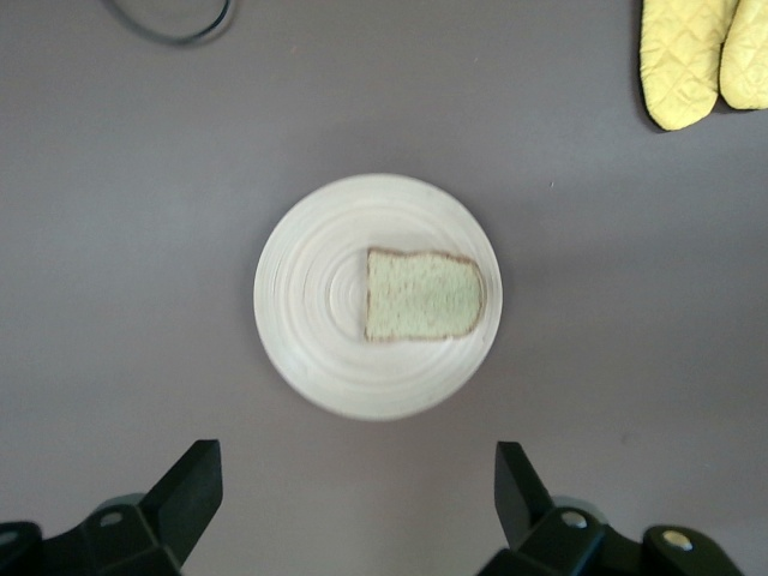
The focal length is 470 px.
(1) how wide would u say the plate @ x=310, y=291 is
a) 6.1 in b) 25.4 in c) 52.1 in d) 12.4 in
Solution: d)
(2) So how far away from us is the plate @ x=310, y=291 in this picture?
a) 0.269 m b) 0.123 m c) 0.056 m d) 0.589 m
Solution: d)
